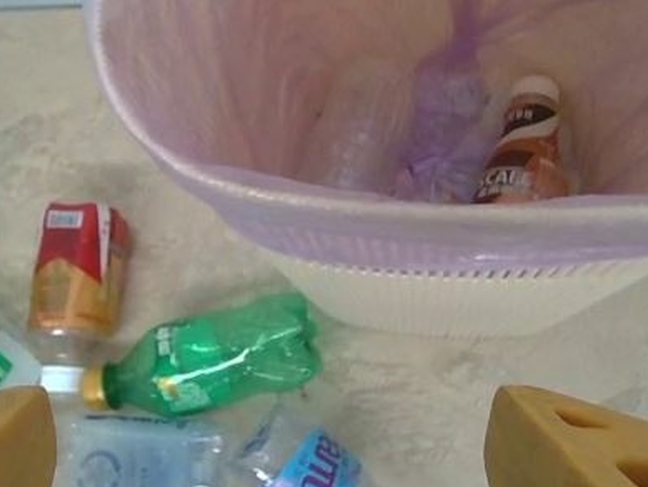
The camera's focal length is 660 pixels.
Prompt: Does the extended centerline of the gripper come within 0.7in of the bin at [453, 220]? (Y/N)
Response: N.

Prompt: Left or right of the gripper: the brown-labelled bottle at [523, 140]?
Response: right

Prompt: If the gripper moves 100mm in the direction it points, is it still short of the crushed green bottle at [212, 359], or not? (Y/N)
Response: Y.

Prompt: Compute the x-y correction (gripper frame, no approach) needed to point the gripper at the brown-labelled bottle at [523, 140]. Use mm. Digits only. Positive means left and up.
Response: [-163, -97]

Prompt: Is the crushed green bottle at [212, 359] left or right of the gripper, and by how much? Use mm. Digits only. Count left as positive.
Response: 37

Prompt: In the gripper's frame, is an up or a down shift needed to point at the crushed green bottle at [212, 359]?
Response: down

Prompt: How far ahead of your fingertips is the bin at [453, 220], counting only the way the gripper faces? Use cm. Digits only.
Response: 6.9

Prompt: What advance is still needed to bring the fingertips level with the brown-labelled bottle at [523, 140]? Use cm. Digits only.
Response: 32.6

